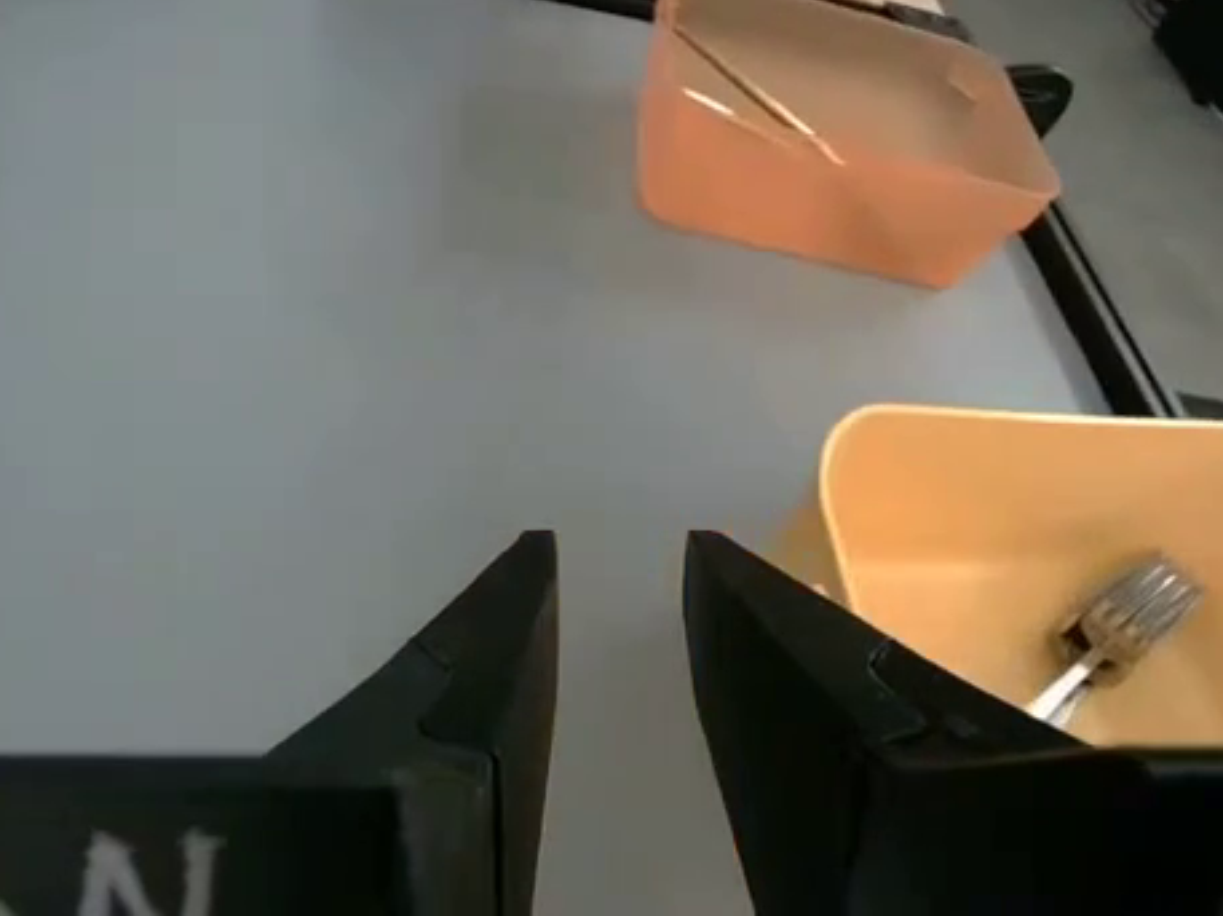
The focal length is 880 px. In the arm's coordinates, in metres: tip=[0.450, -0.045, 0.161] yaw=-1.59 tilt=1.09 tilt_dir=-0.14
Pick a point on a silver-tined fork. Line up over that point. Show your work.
Silver-tined fork: at (1111, 625)
Where the gripper would land: (456, 887)
Offset right in the picture: about 0.224 m
Offset up in the picture: about 0.092 m
Picture right, in the arm's axes = (cos(yaw), sin(yaw)) = (cos(-1.59), sin(-1.59)) = (-0.019, -1.000)
Picture up, in the arm's axes = (-sin(yaw), cos(yaw)) = (1.000, -0.019)
Move = offset right * picture right + offset up * picture up = 0.224 * (-0.019, -1.000) + 0.092 * (1.000, -0.019) = (0.088, -0.226) m
New position = tip + move = (0.450, -0.045) + (0.088, -0.226) = (0.538, -0.271) m
Distance to move = sqrt(0.088^2 + (-0.226)^2) = 0.243 m
Lined up already (within 0.02 m)? 0.243 >= 0.02, so no
